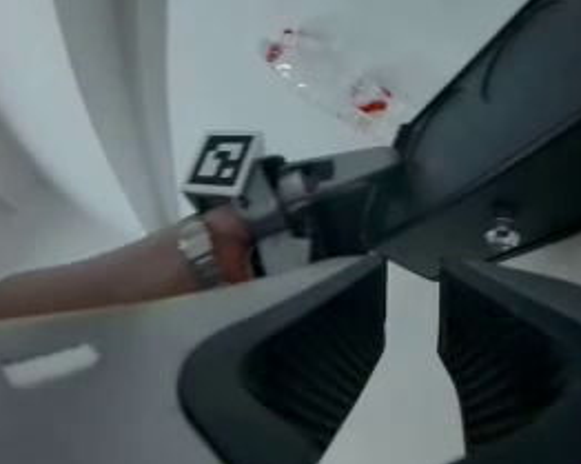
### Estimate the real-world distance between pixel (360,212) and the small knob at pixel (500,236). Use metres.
0.162 m

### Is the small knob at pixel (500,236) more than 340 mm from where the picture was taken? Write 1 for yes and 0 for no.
0

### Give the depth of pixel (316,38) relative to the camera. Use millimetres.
490 mm

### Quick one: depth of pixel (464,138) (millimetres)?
188 mm

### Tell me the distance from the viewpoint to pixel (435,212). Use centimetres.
19.0 cm

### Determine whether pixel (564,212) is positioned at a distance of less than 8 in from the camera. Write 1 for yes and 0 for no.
1

